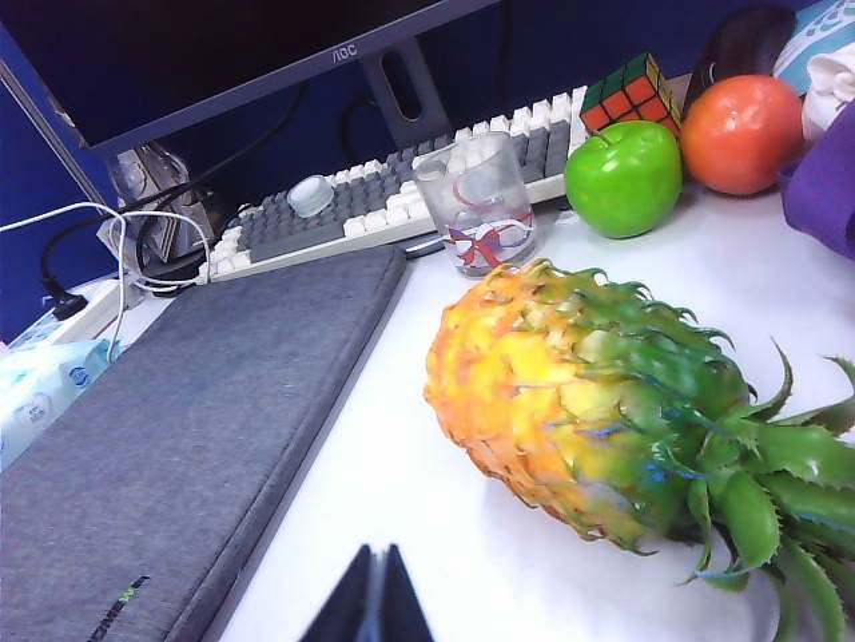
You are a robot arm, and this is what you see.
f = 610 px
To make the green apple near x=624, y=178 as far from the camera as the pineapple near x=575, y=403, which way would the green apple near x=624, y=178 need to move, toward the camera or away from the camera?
toward the camera
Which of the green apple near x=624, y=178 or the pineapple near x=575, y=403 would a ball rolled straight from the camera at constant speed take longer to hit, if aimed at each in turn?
the green apple
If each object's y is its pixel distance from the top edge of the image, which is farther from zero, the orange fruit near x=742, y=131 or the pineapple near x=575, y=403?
the pineapple
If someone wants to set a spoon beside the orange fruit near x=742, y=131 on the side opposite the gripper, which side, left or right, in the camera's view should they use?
right
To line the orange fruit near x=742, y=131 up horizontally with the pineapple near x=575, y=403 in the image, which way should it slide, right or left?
left
